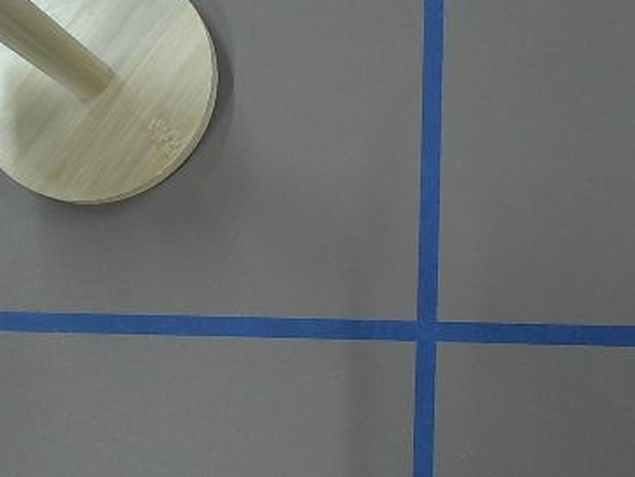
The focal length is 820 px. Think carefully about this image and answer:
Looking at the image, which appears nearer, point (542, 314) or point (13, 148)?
point (542, 314)

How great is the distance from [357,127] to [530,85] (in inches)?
3.53

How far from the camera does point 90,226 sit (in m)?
0.438

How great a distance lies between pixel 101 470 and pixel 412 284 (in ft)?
0.591

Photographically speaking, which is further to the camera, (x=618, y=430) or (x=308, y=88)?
(x=308, y=88)

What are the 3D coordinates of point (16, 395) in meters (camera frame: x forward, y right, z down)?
(0.431, -0.151, 0.080)

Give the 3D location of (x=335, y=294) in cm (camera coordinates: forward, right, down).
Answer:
(40.9, 0.9, 2.8)

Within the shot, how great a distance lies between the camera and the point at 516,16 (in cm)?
41.4

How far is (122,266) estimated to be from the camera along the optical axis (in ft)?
1.416

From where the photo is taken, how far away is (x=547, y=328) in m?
0.387

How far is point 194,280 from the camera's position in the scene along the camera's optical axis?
423 mm

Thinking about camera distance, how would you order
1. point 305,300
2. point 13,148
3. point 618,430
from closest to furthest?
point 618,430
point 305,300
point 13,148

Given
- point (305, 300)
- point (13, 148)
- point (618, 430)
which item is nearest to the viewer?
point (618, 430)

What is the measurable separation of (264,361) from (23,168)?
157 mm

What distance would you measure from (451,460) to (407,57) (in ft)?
0.668

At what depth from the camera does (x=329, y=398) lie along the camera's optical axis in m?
0.402

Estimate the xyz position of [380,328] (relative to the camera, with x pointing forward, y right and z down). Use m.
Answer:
(0.402, 0.031, 0.044)

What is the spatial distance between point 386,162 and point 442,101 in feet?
0.139

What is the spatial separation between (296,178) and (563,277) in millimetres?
143

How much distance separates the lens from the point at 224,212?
0.426 metres

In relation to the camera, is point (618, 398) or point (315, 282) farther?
point (315, 282)

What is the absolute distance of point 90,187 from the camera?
0.429 metres

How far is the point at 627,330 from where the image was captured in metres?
0.380
